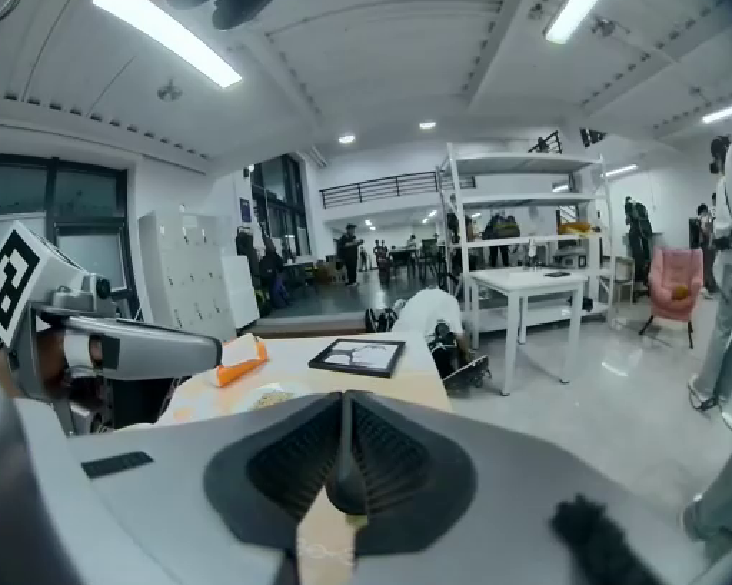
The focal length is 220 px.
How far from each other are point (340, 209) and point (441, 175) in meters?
2.602

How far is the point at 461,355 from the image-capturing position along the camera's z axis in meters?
1.407

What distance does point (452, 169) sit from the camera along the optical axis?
1695mm

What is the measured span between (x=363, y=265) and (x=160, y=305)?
3.583 metres

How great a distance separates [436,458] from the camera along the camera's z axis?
0.177 ft

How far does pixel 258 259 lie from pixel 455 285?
9.346 feet

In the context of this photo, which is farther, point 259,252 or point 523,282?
point 259,252

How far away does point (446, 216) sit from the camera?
7.422ft

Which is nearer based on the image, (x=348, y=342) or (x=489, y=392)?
(x=348, y=342)

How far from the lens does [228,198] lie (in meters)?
2.954

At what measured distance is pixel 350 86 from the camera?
1.711 meters

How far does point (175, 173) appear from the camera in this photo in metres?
1.955

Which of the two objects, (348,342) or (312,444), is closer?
(312,444)

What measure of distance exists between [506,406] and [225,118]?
363.4 centimetres

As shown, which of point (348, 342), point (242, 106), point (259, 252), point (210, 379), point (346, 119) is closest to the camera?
point (210, 379)

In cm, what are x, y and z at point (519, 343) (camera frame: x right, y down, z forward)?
(142.2, 47.8, 175.7)

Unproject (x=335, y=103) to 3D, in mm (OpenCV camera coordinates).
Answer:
(-316, -2166, 1960)

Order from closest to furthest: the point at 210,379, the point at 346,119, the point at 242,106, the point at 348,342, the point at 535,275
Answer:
the point at 210,379 → the point at 348,342 → the point at 535,275 → the point at 242,106 → the point at 346,119

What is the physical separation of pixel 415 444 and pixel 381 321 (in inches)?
92.29

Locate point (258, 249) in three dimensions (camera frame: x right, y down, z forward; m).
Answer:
(-1.742, -0.694, 3.185)

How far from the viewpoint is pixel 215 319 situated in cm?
220.0

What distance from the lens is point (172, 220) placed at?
1.666 metres

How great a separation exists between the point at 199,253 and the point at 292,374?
242.5 centimetres
